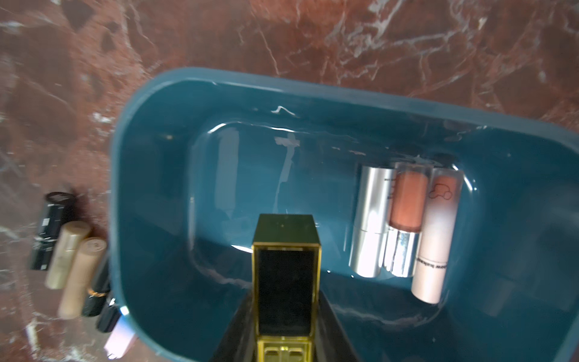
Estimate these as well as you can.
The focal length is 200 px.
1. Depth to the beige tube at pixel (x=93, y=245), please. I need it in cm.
19.1
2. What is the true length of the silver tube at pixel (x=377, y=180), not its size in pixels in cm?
7.4
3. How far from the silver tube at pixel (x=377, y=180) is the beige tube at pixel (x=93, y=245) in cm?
25.4
